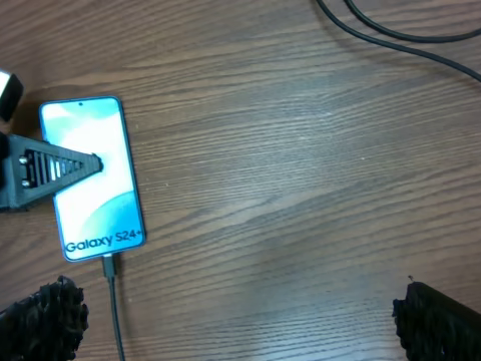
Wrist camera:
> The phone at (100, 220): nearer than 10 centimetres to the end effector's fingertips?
No.
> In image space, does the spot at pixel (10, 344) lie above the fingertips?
No.
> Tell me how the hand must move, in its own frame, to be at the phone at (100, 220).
Left: 14.8 centimetres; down: 10.0 centimetres; forward: 20.4 centimetres.
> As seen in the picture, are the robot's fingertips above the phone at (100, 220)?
No.
